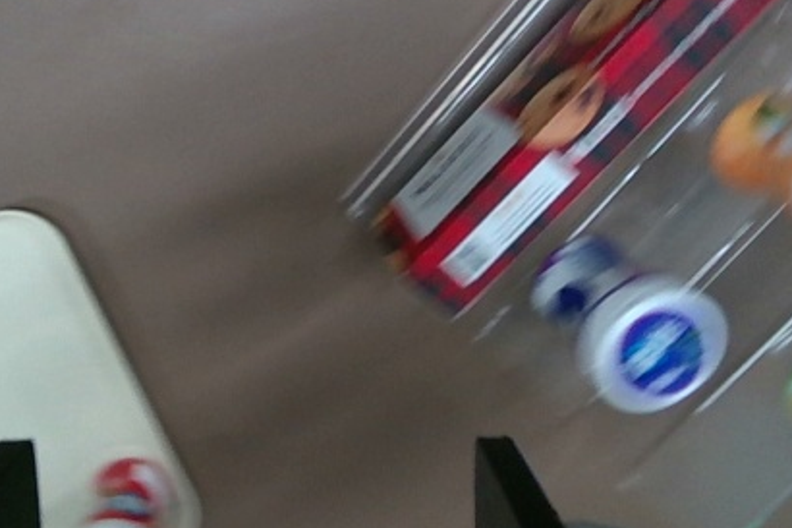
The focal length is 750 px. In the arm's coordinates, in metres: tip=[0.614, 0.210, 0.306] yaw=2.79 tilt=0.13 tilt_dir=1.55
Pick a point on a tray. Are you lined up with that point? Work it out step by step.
Tray: pixel (14, 345)
Where the gripper would land: (273, 148)
Offset right in the picture ≈ -0.171 m
Offset up in the picture ≈ -0.122 m
Picture right, in the arm's axes = (cos(yaw), sin(yaw)) = (cos(2.79), sin(2.79)) = (-0.939, 0.344)
Picture up, in the arm's axes = (-sin(yaw), cos(yaw)) = (-0.344, -0.939)
Move = offset right × picture right + offset up × picture up = -0.171 × (-0.939, 0.344) + (-0.122) × (-0.344, -0.939) = (0.203, 0.056) m
New position = tip + move = (0.614, 0.210) + (0.203, 0.056) = (0.817, 0.266) m
Length of the move = √(0.203² + 0.056²) = 0.211 m
Lined up (within 0.02 m)? 0.211 ≥ 0.02, so no
